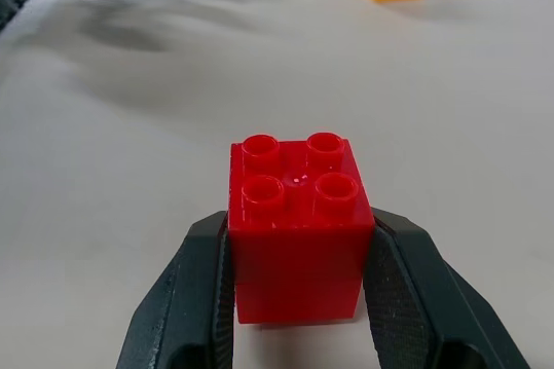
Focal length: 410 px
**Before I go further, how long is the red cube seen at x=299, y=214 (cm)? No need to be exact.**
It comes to about 5 centimeters.

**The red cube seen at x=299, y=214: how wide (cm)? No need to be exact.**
Around 3 centimeters across.

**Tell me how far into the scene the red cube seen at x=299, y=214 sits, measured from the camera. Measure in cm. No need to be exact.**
Roughly 8 centimeters.

